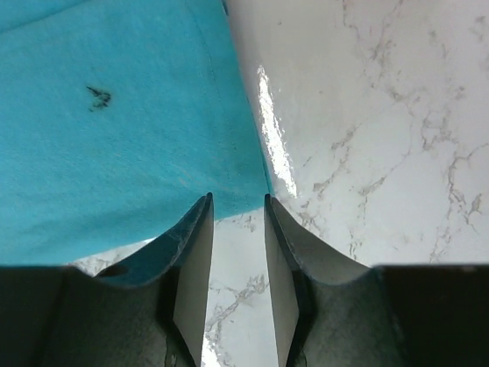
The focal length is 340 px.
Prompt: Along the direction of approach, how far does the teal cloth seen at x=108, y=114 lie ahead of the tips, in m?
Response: Around 0.041 metres to go.

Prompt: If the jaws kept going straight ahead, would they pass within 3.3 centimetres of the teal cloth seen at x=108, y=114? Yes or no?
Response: no

